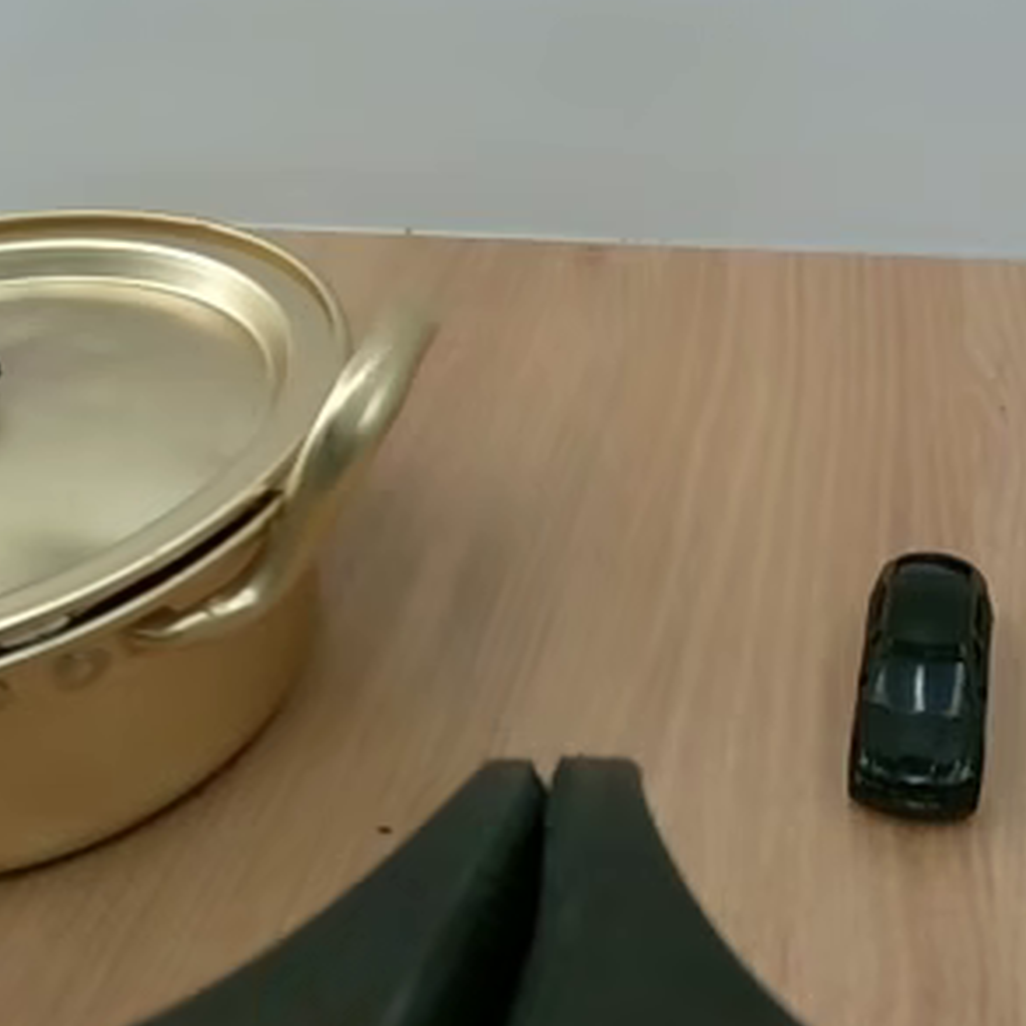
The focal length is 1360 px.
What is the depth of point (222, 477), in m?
0.252
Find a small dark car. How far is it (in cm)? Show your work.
Position in the image: (929, 625)
Edges: (859, 677), (984, 692)
Size in the image = sqrt((984 - 859)^2 + (692 - 677)^2) = 126 px
Real size ≈ 2.6 cm
Distance = focal length * real size / size in the image = 1360 * 2.6 / 126 = 28.1 cm
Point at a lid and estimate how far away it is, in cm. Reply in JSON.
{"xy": [43, 400], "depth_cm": 27.6}
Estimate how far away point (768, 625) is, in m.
0.326
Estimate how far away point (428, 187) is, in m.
0.496
